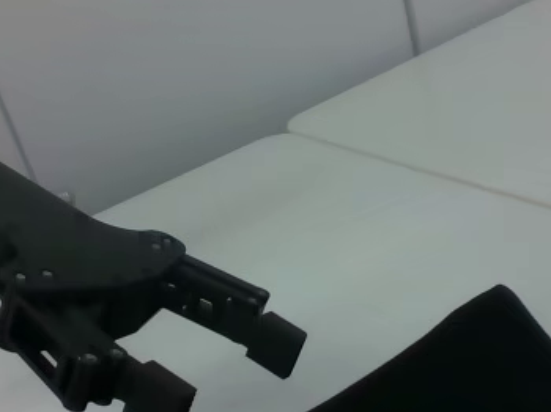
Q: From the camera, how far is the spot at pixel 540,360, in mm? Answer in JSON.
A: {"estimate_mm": 451}
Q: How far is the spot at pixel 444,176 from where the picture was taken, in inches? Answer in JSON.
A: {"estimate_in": 26.3}
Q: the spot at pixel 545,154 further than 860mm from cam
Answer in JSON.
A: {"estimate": false}
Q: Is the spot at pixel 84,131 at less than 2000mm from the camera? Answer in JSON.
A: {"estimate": true}
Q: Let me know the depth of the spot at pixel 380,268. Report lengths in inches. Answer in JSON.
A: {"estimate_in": 22.6}
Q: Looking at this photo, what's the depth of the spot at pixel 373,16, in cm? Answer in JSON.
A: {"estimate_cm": 91.2}
